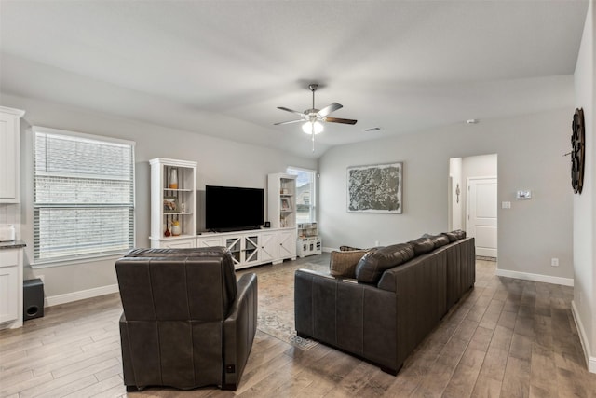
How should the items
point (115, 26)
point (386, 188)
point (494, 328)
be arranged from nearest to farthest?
point (115, 26), point (494, 328), point (386, 188)

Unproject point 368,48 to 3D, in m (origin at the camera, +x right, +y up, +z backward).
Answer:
(0.66, 1.41, -2.77)

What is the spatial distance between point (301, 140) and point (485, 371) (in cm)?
528

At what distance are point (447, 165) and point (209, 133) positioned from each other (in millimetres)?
4525

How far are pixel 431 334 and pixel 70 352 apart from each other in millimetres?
3277

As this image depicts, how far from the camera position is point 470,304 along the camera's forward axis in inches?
146

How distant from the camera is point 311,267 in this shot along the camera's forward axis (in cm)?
565

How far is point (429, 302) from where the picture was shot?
270 cm

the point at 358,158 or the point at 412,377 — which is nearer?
the point at 412,377

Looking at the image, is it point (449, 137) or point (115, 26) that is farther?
point (449, 137)

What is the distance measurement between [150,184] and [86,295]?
1.75 meters

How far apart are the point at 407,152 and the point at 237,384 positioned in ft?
17.9

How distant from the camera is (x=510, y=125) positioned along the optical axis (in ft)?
16.4

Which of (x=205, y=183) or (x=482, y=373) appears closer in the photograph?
(x=482, y=373)

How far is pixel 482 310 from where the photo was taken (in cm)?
348

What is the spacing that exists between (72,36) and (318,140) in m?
4.79

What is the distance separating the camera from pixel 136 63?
3062 mm

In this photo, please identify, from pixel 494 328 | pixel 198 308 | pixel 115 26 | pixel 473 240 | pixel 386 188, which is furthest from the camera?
pixel 386 188

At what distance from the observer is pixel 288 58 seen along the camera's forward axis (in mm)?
2939

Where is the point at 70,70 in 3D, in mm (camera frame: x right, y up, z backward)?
(-2486, 1403, -3219)

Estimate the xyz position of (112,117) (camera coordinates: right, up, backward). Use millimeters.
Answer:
(-2656, 1158, -4215)

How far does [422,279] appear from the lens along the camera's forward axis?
8.30ft

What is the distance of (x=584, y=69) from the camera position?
2.60 meters
